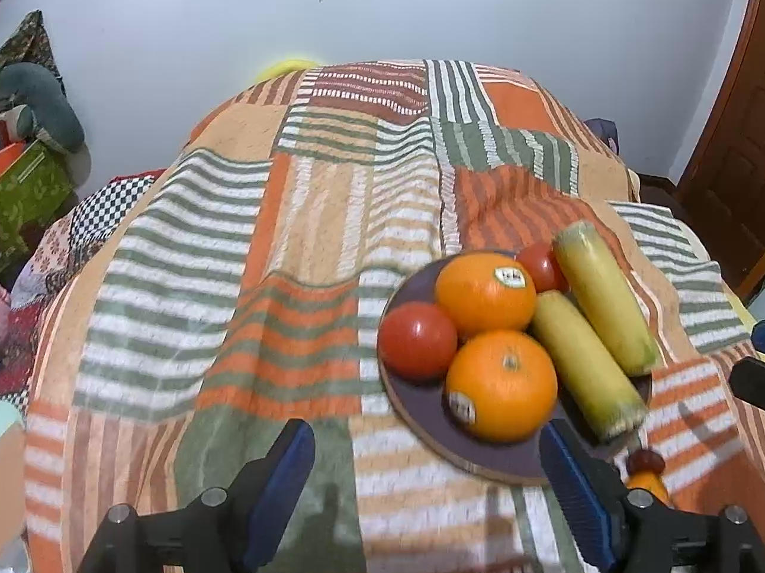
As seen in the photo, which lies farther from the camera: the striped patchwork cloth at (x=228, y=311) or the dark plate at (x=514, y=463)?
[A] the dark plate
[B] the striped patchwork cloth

[B] the striped patchwork cloth

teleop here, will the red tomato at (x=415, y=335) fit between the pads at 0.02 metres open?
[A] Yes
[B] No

[B] No

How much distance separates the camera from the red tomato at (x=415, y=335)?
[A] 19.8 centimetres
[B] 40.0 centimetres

[A] 19.8 centimetres

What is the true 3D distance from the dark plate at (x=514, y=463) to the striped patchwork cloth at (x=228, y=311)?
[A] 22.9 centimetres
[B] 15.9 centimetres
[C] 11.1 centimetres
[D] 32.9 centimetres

[A] 22.9 centimetres

